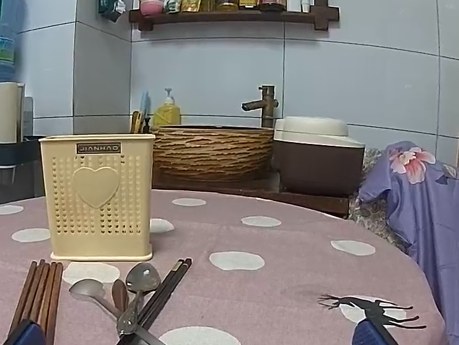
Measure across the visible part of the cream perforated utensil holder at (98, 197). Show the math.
True size ≈ 13.1 cm
Opposite edges: (46, 197), (150, 197)
Size in the image = 150 - 46 = 104 px
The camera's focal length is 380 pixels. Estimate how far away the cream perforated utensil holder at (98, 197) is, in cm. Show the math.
Distance from the camera = focal length · true size / size in the image = 380 · 13.1 / 104 = 47.9 cm
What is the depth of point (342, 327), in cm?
32.2
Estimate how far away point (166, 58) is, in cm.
137.5
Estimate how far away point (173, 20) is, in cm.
128.6
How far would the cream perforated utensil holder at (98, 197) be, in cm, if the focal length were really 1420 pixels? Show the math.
Distance from the camera = focal length · true size / size in the image = 1420 · 13.1 / 104 = 178.9 cm
